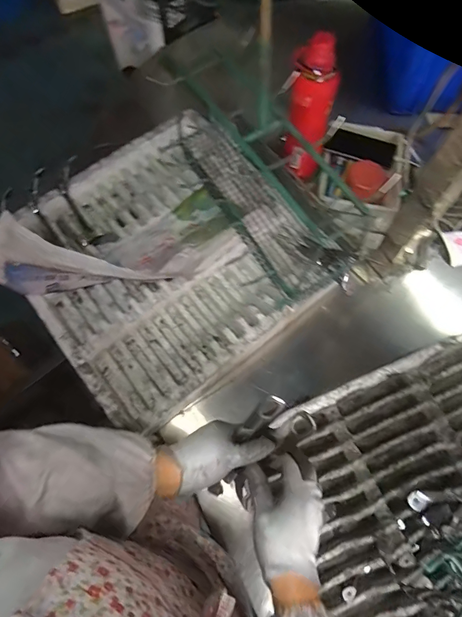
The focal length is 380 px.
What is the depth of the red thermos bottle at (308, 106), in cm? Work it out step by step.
Opposite edges: (326, 31), (289, 167)
Real span ≈ 29.2 cm
Span in the image = √((326 − 289)² + (167 − 31)²) = 141 px
Depth = focal length × real span / span in the image = 380 × 29.2 / 141 = 78.7 cm
